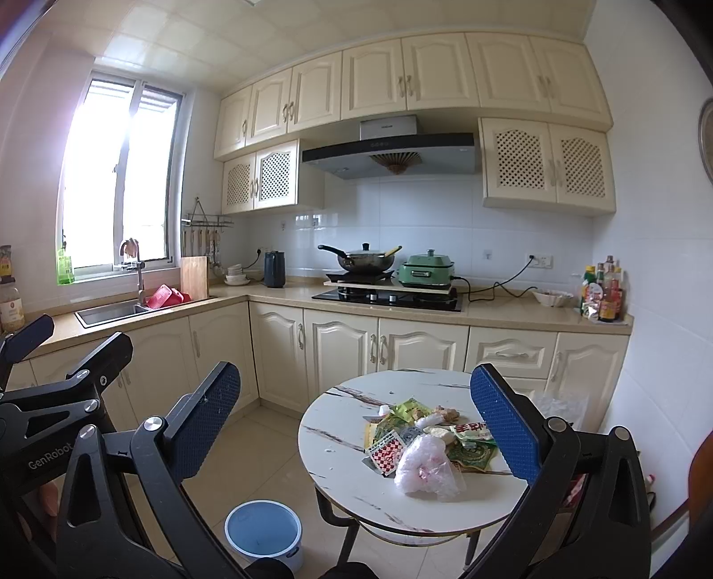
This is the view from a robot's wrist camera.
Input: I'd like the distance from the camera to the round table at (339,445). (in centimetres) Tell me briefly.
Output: Maybe 46 centimeters.
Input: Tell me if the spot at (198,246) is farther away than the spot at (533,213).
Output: yes
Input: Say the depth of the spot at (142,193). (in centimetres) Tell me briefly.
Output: 138 centimeters or so.
